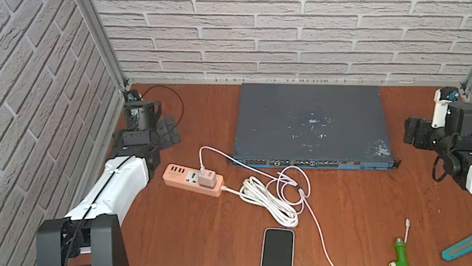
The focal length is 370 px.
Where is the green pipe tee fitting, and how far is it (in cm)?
(402, 263), 84.7 cm
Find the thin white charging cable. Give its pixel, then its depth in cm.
(302, 202), 95.1 cm
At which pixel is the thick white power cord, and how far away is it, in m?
(252, 189), 0.933 m
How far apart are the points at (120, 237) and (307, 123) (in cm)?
68.4
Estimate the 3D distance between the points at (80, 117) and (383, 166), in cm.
85.7
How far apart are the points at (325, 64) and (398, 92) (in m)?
0.264
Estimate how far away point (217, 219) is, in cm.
93.4
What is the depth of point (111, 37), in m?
1.127
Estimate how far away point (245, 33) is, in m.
1.118
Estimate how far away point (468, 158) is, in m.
0.651
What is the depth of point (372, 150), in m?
1.016
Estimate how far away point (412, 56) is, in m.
1.192
